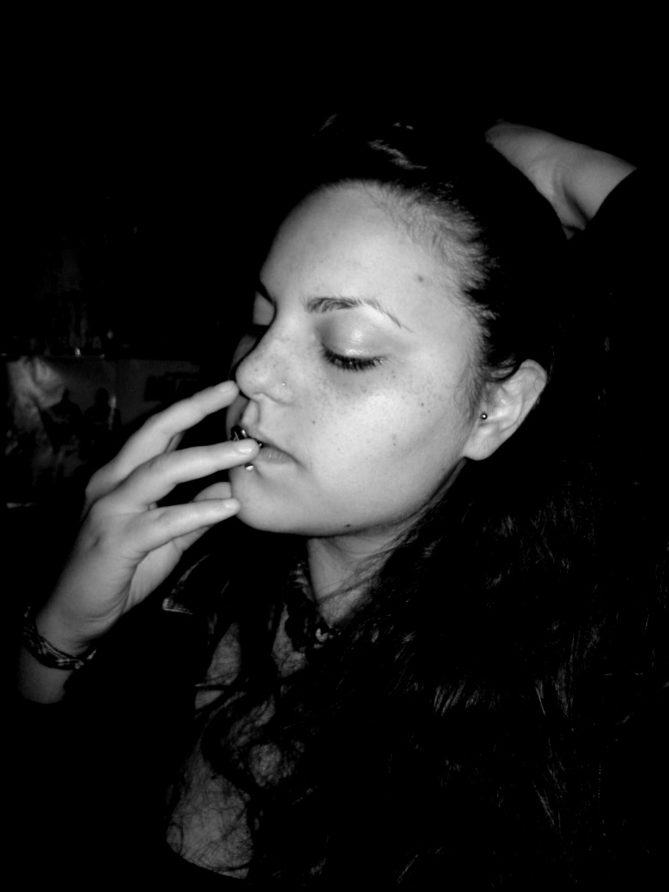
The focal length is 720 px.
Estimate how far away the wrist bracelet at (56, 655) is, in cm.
43.0
